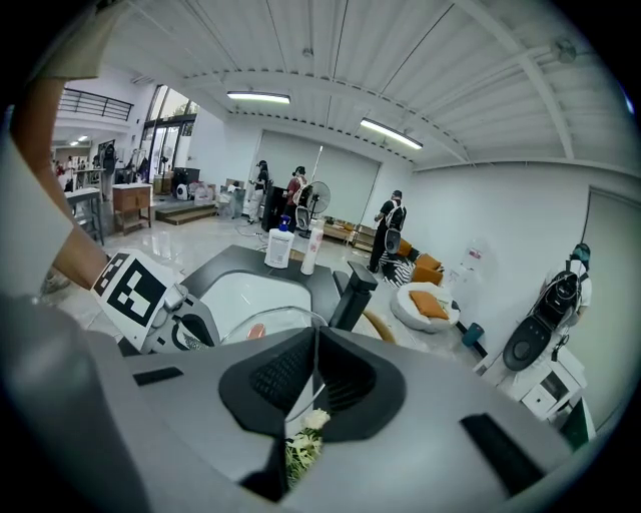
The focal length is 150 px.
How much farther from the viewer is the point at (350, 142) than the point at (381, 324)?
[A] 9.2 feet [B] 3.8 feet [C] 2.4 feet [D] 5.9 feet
[A] 9.2 feet
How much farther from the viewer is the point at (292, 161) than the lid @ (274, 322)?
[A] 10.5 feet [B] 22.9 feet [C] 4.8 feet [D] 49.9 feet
[A] 10.5 feet
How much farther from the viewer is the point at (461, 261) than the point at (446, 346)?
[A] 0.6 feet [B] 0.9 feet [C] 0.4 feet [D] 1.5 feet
[D] 1.5 feet
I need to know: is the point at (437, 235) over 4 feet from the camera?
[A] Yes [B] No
[A] Yes
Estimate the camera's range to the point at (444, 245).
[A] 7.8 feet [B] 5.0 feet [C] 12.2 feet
[A] 7.8 feet
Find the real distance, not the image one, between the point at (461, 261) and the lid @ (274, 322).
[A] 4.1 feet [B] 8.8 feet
[B] 8.8 feet
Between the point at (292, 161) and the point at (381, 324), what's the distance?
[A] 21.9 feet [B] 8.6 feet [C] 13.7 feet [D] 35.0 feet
[C] 13.7 feet
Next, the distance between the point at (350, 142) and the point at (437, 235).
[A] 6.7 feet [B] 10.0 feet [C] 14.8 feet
[B] 10.0 feet
